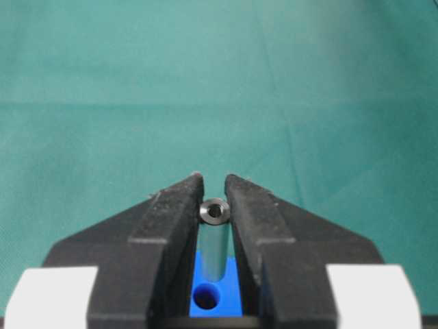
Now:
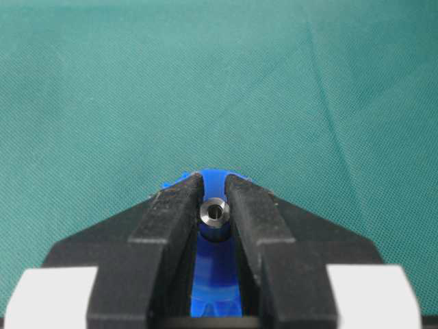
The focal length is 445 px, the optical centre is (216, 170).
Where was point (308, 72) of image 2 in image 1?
[285, 166]
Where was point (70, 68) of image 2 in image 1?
[95, 157]
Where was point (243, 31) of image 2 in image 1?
[234, 129]
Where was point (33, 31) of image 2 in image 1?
[65, 125]
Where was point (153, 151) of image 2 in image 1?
hidden
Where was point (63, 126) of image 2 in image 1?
[87, 205]
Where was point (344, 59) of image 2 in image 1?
[315, 156]
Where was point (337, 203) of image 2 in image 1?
hidden
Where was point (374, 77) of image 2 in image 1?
[339, 171]
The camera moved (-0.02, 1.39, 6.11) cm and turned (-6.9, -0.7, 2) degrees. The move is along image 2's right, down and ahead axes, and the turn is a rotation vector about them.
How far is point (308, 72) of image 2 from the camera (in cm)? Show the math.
Match in image 1: (285, 166)
Lens distortion: small
Corrected for the turn = (285, 166) rotated by (6.9, 0.7, -2) degrees = (290, 109)
Shift in y = 109 − 72 = 37 px
Pixels from centre = 109 − 170 = -61 px
Depth = (focal length × move down − pixels from centre × move ahead) / shift = (445 × 1.39 − (-61) × 6.11) / 37 = (618.55 − (-372.71)) / 37 = 991.26 / 37 = 26.8 cm
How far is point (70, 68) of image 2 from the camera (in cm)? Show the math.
Match in image 1: (95, 157)
Lens distortion: small
Corrected for the turn = (95, 157) rotated by (6.9, 0.7, -2) degrees = (98, 107)
Shift in y = 107 − 68 = 39 px
Pixels from centre = 107 − 170 = -63 px
Depth = (focal length × move down − pixels from centre × move ahead) / shift = (445 × 1.39 − (-63) × 6.11) / 39 = (618.55 − (-384.93)) / 39 = 1003.48 / 39 = 25.7 cm
